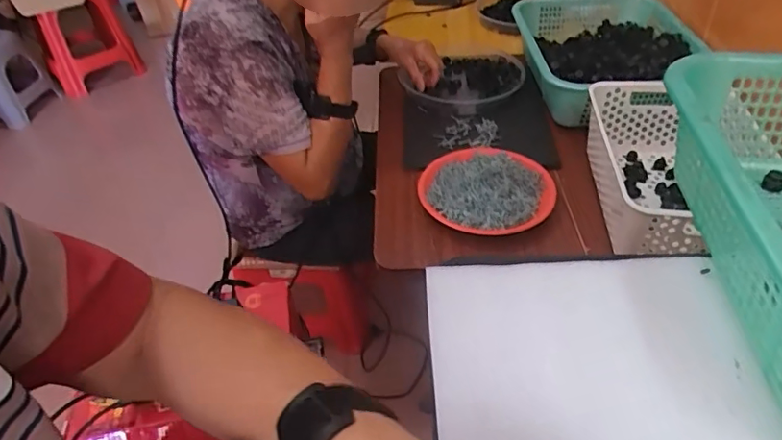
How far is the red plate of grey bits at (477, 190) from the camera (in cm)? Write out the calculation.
Edge pixels: (418, 178), (555, 205)
Physical size ~ 20.5 cm
Size in the image = sqrt((555 - 418)**2 + (205 - 178)**2) = 140 px
Focal length ~ 540 px
Distance = focal length * physical size / size in the image = 540 * 20.5 / 140 = 79.1 cm
